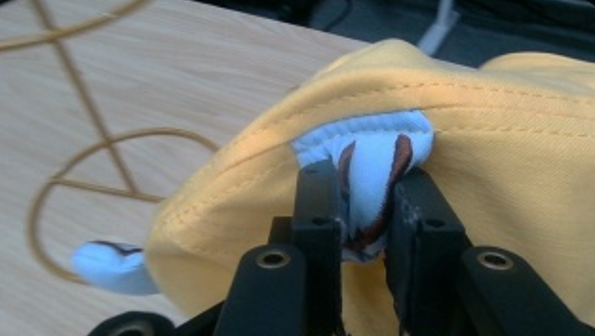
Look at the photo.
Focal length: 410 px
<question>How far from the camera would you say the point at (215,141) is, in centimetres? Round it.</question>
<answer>39</answer>
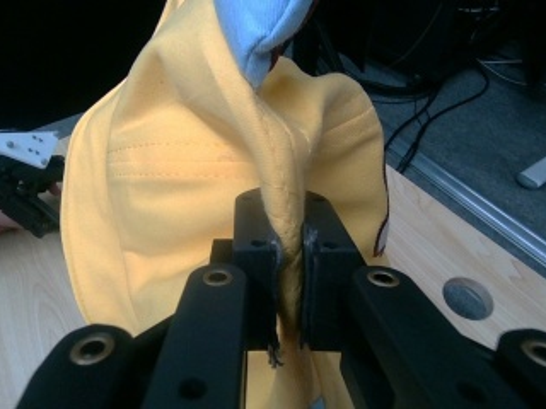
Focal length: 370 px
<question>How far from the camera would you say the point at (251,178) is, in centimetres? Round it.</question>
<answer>12</answer>
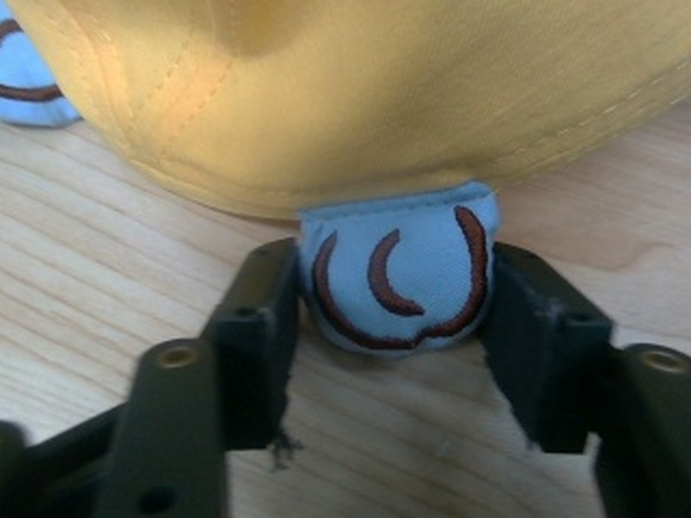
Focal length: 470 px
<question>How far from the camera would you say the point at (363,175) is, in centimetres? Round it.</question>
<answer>8</answer>
